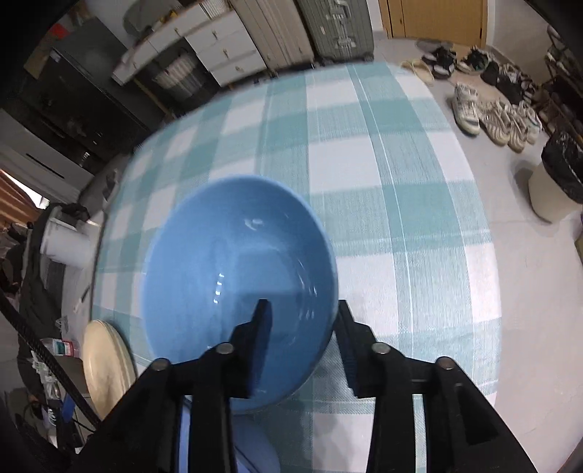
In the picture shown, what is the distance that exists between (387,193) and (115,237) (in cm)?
51.2

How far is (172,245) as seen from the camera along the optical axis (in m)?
0.18

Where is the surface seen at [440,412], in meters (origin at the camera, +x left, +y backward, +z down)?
(-0.044, -0.047, 0.051)

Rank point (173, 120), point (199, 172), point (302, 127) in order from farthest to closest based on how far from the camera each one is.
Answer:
point (173, 120) > point (199, 172) > point (302, 127)

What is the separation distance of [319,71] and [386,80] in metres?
0.13

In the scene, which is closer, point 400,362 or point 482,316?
point 400,362

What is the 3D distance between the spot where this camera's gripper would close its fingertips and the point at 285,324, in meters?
0.06

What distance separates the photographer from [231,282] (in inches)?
8.04

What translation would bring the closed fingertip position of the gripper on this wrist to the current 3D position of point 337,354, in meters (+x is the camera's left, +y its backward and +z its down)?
(-0.031, -0.056, 0.055)

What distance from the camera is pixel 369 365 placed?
7.1cm

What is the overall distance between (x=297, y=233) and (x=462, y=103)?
1001mm

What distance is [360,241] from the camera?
20.9 cm

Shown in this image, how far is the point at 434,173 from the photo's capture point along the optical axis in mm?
204

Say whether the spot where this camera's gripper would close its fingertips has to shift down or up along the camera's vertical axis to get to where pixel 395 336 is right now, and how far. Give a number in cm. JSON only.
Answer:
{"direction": "down", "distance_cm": 3.7}

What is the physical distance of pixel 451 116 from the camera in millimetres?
680

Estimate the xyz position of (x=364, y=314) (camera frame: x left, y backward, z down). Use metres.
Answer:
(-0.056, -0.189, 0.055)

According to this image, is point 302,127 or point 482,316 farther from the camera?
point 302,127

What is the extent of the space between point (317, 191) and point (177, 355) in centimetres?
21.4

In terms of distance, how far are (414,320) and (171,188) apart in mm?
395

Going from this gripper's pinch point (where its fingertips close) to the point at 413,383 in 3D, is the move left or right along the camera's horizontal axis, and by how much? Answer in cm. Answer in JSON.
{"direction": "right", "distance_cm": 3.9}

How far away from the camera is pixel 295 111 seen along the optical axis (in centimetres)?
29.0

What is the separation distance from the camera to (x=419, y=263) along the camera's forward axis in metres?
0.19

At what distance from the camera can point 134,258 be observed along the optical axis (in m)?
0.31

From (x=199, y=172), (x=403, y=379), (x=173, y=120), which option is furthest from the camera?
(x=173, y=120)

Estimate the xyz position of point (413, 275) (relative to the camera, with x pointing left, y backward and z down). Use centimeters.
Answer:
(-10.1, -18.5, 2.1)

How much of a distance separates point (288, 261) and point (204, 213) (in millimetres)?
85
